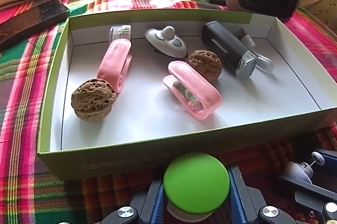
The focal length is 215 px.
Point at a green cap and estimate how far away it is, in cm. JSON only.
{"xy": [196, 182], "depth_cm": 10.0}
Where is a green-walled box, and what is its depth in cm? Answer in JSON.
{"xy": [113, 161], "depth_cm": 10.8}
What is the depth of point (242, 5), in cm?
27.4
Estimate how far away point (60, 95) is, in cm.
13.7
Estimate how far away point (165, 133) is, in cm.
14.8
